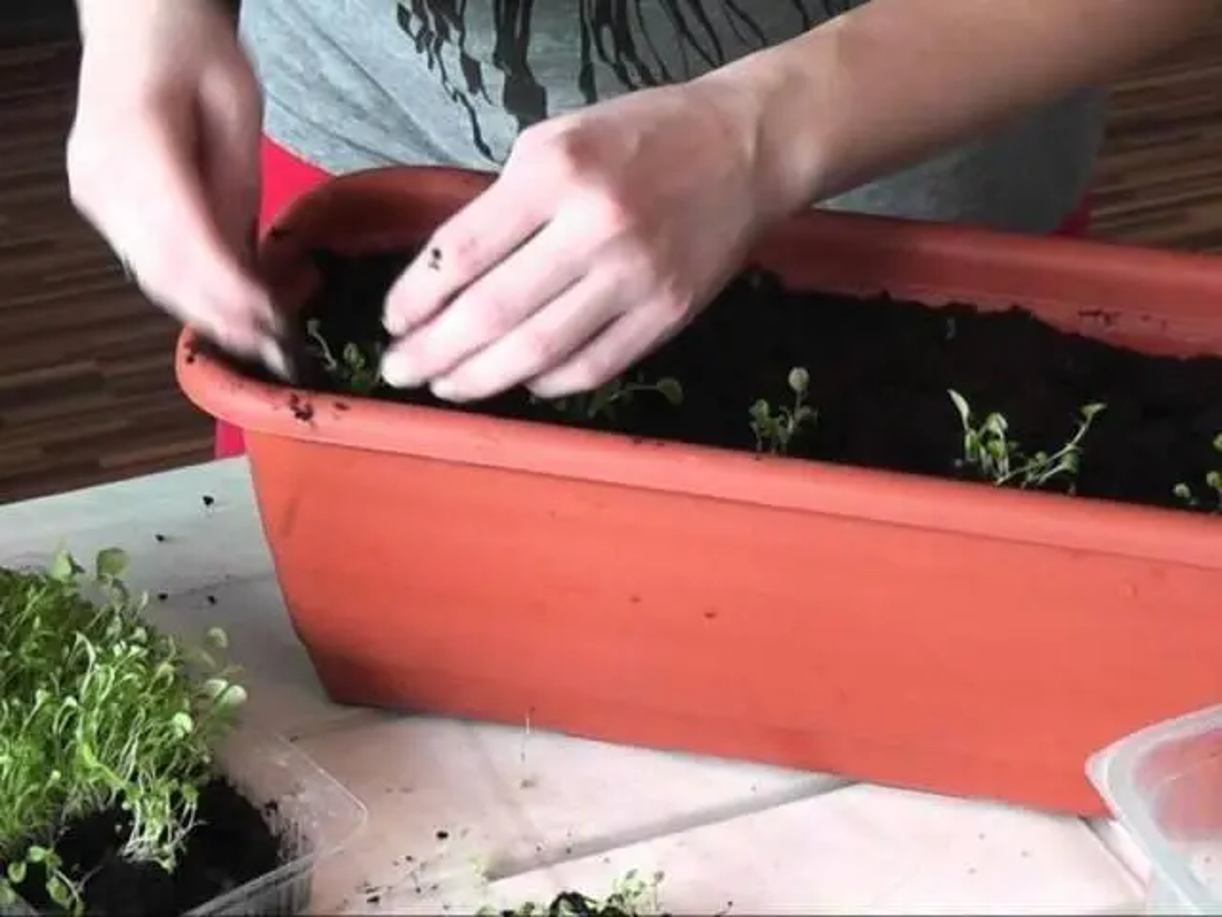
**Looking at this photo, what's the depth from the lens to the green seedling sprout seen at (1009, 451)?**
104.3 cm

